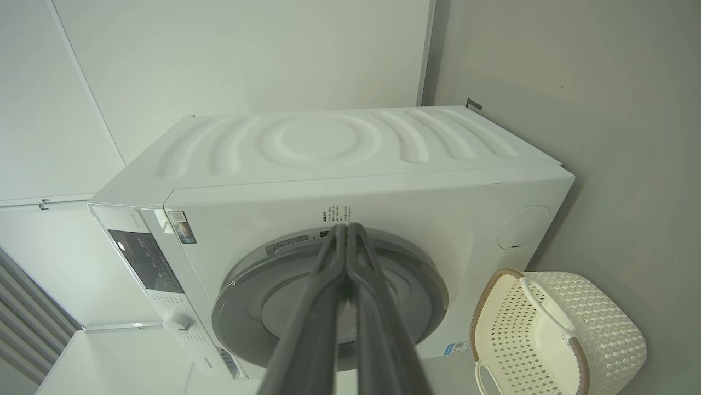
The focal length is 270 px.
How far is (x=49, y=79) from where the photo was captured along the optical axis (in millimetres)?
582

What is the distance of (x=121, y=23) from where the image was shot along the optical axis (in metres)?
0.546

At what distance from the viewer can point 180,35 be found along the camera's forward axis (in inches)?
22.43

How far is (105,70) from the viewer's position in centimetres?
58.7

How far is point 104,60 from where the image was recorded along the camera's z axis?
57.6 cm

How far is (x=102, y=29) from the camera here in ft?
1.796

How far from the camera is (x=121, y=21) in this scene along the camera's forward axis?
0.545 meters

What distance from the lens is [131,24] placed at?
0.550 metres
